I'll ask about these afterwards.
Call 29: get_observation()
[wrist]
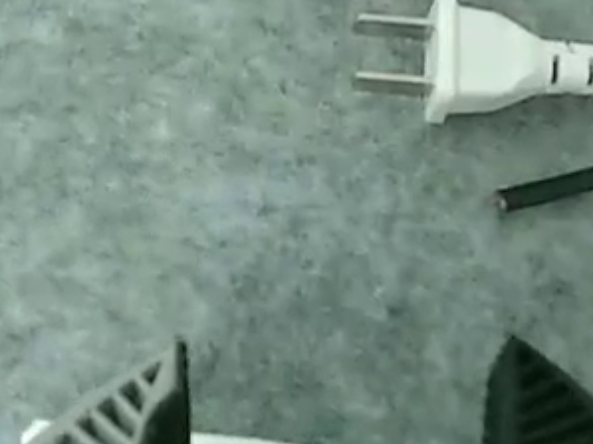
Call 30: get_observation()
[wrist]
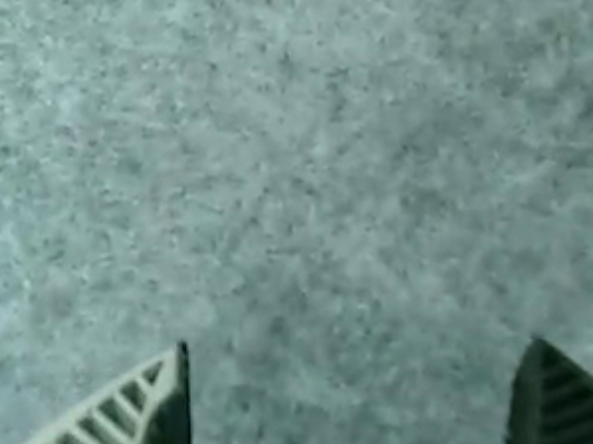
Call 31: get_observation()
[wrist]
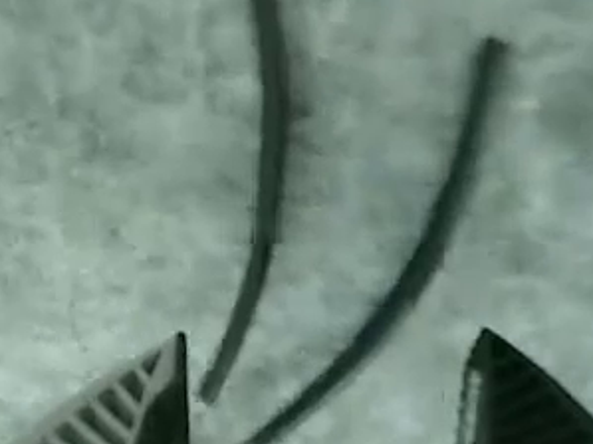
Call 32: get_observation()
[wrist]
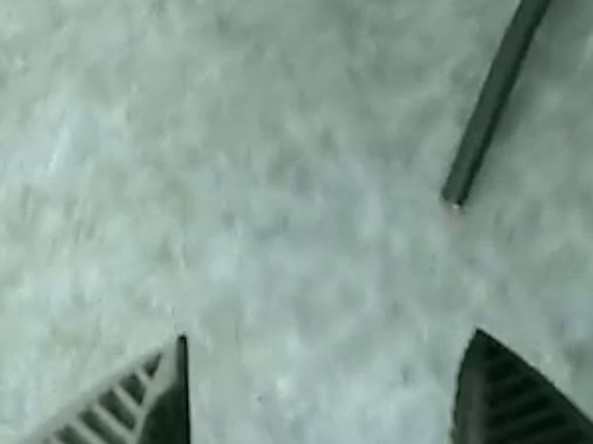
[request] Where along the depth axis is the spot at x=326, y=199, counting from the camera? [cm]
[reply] ~18.0 centimeters
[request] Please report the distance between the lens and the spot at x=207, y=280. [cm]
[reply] ~19.0 centimeters
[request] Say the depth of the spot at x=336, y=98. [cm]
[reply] ~17.8 centimeters
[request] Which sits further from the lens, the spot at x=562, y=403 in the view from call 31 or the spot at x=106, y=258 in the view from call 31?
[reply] the spot at x=106, y=258 in the view from call 31
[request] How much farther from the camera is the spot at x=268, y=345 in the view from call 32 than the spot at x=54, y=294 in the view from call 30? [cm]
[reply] 2.7 centimeters
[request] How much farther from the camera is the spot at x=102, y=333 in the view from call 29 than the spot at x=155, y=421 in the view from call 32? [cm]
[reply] 5.7 centimeters
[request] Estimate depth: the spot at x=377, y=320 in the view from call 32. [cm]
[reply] ~17.8 centimeters
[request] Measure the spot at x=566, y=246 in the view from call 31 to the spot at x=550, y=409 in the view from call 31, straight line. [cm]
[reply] ~4.0 centimeters
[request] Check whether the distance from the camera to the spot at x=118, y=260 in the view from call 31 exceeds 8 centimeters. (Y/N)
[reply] Y
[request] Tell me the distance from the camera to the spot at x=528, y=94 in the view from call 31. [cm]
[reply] ~13.6 centimeters
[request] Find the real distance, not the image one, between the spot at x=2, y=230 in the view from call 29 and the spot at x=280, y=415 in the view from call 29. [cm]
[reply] ~6.3 centimeters
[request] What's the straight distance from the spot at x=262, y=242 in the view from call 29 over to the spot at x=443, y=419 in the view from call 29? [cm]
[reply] ~4.7 centimeters
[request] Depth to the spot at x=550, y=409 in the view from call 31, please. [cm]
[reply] ~11.0 centimeters
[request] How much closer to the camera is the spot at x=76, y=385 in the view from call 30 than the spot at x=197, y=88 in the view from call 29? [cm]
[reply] 2.4 centimeters
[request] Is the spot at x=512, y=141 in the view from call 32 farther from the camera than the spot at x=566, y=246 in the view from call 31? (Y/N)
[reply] Y
